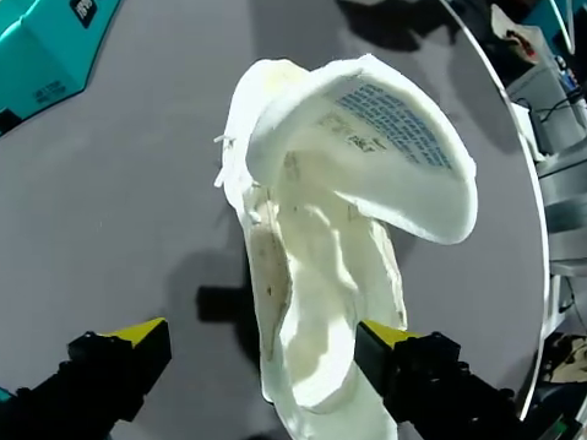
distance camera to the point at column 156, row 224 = 8 inches.
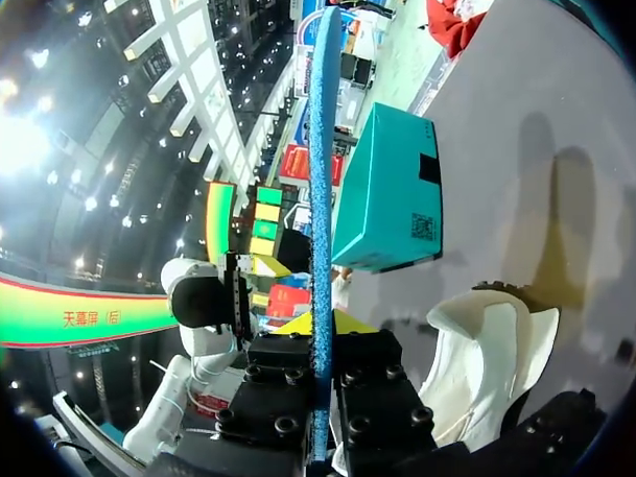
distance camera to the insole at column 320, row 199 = 3 inches.
